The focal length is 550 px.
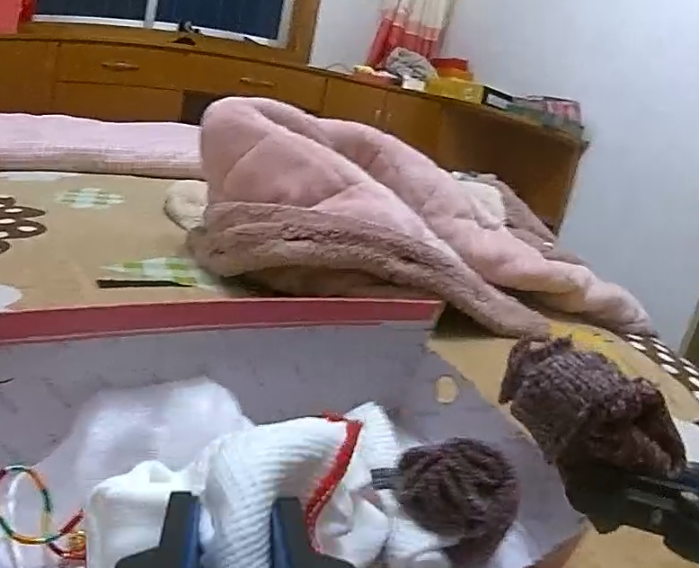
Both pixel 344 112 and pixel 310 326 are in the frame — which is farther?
pixel 344 112

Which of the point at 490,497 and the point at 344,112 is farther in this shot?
the point at 344,112

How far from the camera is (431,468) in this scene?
0.241 m

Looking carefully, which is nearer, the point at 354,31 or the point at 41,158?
the point at 41,158

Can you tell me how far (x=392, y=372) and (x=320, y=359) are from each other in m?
0.058

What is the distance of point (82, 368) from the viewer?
23.1 centimetres

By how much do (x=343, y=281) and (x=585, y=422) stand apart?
348 millimetres

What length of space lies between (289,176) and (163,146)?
1.987 ft

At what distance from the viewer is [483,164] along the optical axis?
7.626 ft

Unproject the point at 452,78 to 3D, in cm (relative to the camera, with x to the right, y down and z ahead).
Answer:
(51.3, -96.1, 243.9)

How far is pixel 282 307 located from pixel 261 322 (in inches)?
0.51

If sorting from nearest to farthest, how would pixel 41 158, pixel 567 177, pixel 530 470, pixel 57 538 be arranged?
pixel 57 538, pixel 530 470, pixel 41 158, pixel 567 177

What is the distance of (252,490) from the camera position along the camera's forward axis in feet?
0.354

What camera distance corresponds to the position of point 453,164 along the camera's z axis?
2.375 metres

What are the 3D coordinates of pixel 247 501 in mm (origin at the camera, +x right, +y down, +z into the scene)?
(-20, 45, 106)

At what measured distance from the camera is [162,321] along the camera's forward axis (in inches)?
9.70

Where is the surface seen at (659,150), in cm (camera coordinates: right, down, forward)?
(109.9, -49.5, 167.6)

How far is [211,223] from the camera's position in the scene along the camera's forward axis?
538 mm

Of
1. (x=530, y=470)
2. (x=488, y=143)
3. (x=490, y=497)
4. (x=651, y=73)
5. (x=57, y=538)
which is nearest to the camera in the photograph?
(x=57, y=538)

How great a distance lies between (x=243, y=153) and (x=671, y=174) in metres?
1.666

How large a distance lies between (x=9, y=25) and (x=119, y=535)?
2.485 m

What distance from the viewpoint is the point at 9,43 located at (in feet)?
5.652

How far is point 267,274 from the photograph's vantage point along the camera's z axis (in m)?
0.529
